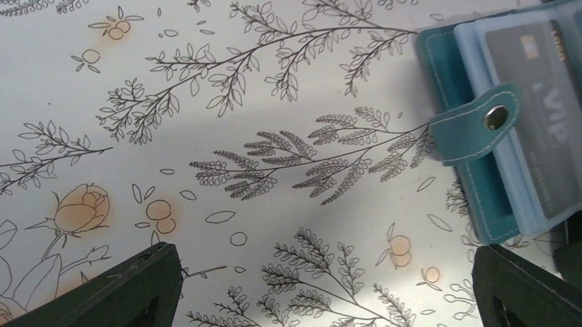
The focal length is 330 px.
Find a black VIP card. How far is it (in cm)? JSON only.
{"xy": [526, 46], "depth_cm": 15.3}
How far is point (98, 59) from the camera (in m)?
0.126
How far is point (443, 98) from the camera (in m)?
0.149
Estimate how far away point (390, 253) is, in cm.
14.3
